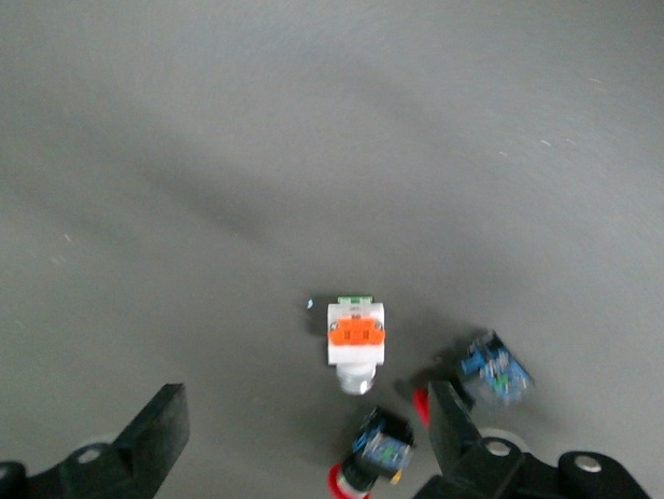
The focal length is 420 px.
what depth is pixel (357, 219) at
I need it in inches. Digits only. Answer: 10.4
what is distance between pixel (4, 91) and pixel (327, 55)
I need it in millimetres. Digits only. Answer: 188
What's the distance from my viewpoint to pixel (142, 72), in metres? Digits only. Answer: 0.235
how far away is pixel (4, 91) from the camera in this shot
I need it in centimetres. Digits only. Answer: 24.2
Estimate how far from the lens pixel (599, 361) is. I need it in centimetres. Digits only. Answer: 30.0
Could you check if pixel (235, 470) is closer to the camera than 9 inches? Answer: No
